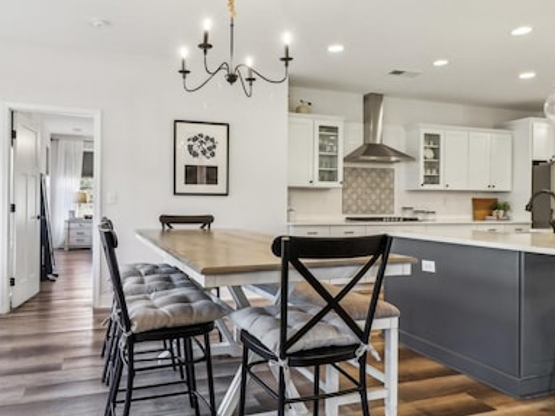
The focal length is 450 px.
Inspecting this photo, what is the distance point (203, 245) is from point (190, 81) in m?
2.96

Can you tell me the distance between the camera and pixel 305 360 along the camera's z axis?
1.57 metres

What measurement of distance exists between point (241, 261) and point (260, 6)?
2474mm

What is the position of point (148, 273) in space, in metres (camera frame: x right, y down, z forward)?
(-0.80, 0.40, 2.68)

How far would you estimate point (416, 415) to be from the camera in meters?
2.36

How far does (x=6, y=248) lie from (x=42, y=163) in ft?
6.33

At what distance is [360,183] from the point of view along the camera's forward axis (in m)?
6.38

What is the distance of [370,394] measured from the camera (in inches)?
83.4

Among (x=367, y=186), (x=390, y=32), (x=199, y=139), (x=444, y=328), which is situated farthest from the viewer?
(x=367, y=186)

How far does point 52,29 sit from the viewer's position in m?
3.79

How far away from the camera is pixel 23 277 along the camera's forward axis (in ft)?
15.0

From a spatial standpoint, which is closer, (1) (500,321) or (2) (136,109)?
(1) (500,321)

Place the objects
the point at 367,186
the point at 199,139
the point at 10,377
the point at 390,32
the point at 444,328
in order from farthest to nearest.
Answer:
the point at 367,186 → the point at 199,139 → the point at 390,32 → the point at 444,328 → the point at 10,377

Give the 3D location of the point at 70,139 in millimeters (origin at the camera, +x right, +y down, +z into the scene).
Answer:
(-4568, -1494, 9522)

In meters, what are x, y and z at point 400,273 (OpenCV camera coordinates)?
(0.50, 0.27, 1.88)

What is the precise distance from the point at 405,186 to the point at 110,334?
5037 mm

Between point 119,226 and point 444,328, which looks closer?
point 444,328

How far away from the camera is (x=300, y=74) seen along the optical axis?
533cm

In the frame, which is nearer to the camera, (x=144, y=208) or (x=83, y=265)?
(x=144, y=208)

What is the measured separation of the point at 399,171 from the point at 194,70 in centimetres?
334

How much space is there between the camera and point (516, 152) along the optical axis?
22.1 ft

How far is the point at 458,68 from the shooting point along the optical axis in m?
5.10

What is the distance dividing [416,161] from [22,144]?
495cm
